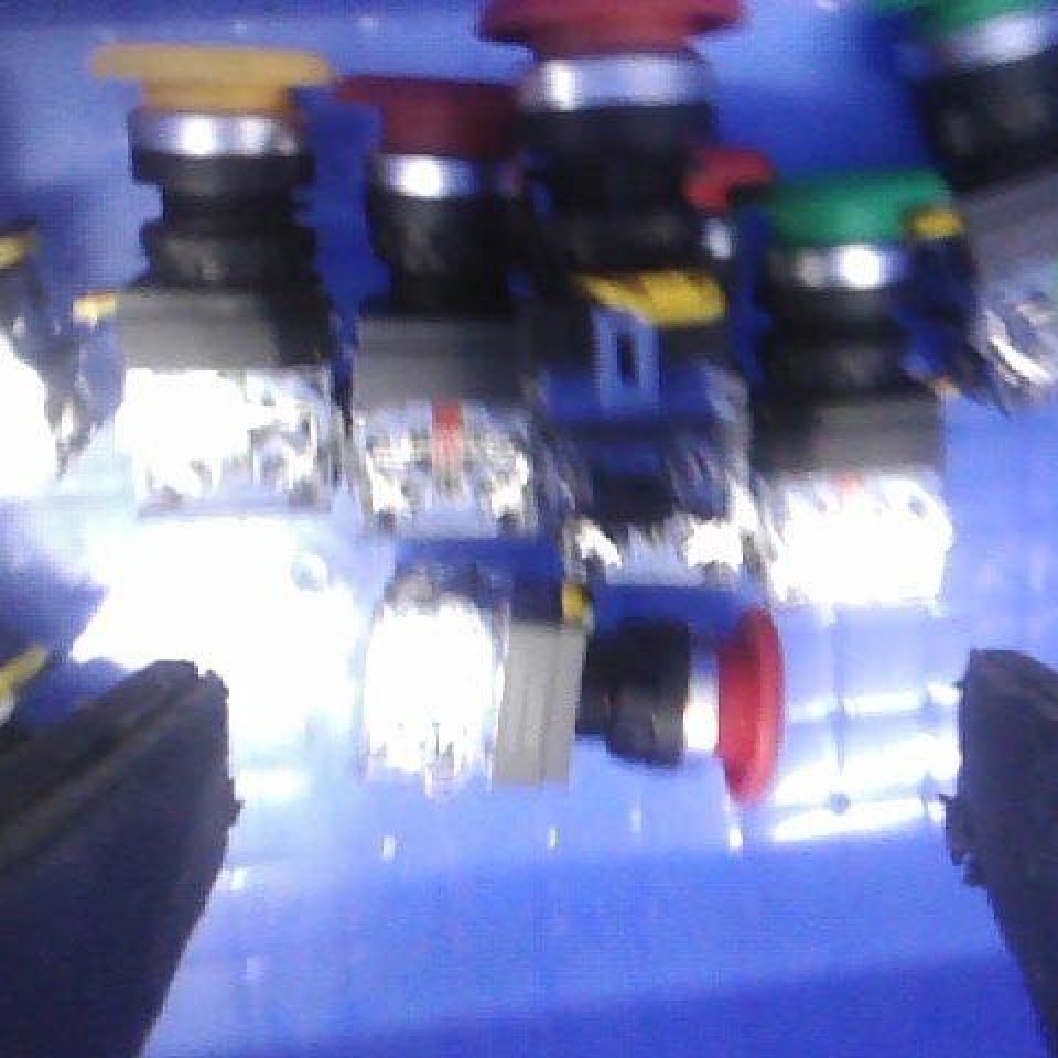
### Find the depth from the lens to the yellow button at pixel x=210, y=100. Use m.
0.160 m

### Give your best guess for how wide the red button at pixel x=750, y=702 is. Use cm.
1.2 cm

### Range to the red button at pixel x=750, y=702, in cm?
19.9 cm

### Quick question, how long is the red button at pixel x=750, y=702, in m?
0.036 m

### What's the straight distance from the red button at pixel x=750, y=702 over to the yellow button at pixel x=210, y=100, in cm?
13.4 cm

